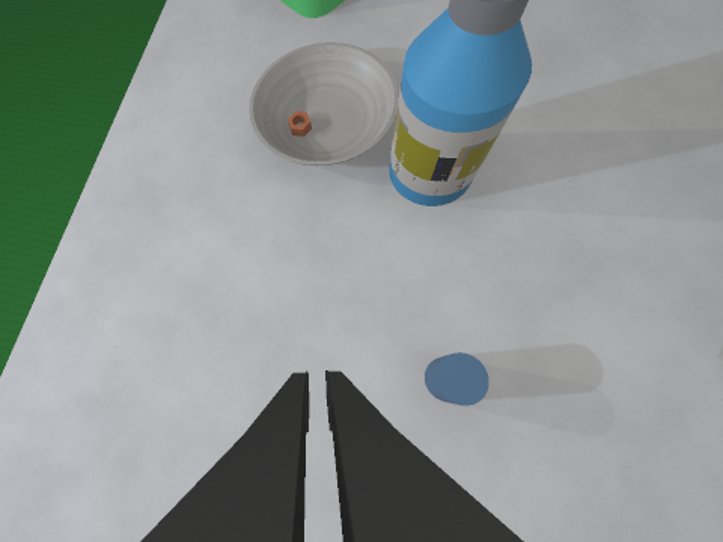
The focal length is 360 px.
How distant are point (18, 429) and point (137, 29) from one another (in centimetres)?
163.7

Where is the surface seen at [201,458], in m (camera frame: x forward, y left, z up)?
(0.211, 0.101, -0.117)

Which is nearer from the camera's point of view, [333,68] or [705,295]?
[705,295]

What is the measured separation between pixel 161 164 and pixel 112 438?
0.204 metres

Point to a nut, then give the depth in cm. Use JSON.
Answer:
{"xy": [298, 119], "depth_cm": 27.7}

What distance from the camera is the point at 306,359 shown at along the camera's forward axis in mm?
230

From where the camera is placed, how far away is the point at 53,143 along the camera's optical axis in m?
1.136

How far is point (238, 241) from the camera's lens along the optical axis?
25.4 centimetres

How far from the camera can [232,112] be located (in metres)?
0.288

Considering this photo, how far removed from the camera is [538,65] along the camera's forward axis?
0.301 metres

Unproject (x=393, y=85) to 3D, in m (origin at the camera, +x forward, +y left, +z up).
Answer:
(0.267, -0.021, 0.136)

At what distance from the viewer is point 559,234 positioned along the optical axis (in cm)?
25.9

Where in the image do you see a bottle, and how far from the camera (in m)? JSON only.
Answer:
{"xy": [457, 97], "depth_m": 0.171}

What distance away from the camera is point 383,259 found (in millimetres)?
251

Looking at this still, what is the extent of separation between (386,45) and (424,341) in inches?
9.72

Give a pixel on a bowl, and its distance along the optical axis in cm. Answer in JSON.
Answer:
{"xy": [330, 100], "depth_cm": 28.6}

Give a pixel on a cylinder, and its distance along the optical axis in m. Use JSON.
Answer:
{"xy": [457, 378], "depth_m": 0.196}

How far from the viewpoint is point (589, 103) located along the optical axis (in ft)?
0.952

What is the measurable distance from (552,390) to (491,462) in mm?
56
